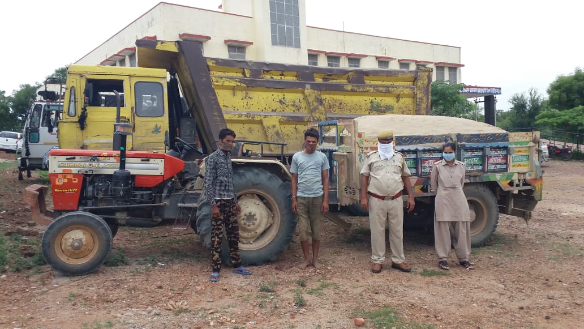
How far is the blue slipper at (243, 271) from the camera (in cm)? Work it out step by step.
Edges: (234, 268), (251, 273)
True size parallel to the image plane ~ 19.8 cm
Size in the image = sqrt((251 - 234)**2 + (273 - 268)**2) = 18 px
Focal length ~ 450 px
Depth = focal length * true size / size in the image = 450 * 19.8 / 18 = 495.0 cm
